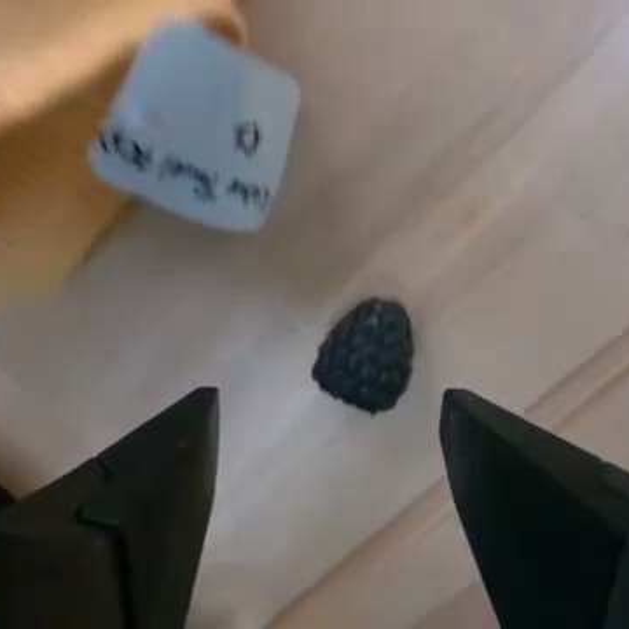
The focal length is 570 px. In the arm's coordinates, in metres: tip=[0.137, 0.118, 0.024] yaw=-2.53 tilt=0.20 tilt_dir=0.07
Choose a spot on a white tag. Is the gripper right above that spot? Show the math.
White tag: at (191, 145)
Spot straight below the gripper: (352, 377)
Gap right in the image ≈ -0.031 m
Gap up in the image ≈ 0.051 m
Image right, in the arm's axes = (cos(yaw), sin(yaw)) = (cos(-2.53), sin(-2.53)) = (-0.819, -0.574)
Image up, in the arm's axes = (-sin(yaw), cos(yaw)) = (0.574, -0.819)
Move = gap right × image right + gap up × image up = -0.031 × (-0.819, -0.574) + 0.051 × (0.574, -0.819) = (0.055, -0.024) m
Target = tip + move = (0.137, 0.118) + (0.055, -0.024) = (0.192, 0.094) m
Distance to move = √(0.055² + (-0.024)²) = 0.060 m
Lined up (within 0.02 m)? 0.060 ≥ 0.02, so no
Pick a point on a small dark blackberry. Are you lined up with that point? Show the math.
Small dark blackberry: at (362, 366)
Spot straight below the gripper: (352, 377)
Gap right in the image ≈ 0.002 m
Gap up in the image ≈ 0.003 m
Image right, in the arm's axes = (cos(yaw), sin(yaw)) = (cos(-2.53), sin(-2.53)) = (-0.819, -0.574)
Image up, in the arm's axes = (-sin(yaw), cos(yaw)) = (0.574, -0.819)
Move = gap right × image right + gap up × image up = 0.002 × (-0.819, -0.574) + 0.003 × (0.574, -0.819) = (0.000, -0.004) m
Target = tip + move = (0.137, 0.118) + (0.000, -0.004) = (0.137, 0.114) m
Distance to move = √(0.000² + (-0.004)²) = 0.004 m
Lined up (within 0.02 m)? 0.004 < 0.02, so yes
